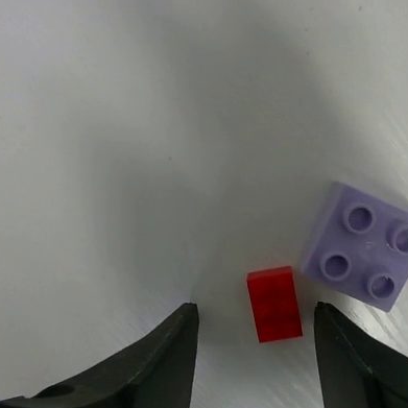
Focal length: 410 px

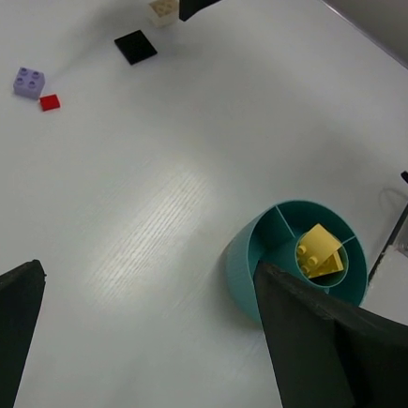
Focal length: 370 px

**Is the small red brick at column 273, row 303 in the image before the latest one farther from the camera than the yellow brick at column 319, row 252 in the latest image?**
No

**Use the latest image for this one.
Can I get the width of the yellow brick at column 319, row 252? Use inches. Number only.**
1.8

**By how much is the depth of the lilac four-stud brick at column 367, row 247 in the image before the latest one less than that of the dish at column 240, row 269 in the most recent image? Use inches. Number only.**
11.1

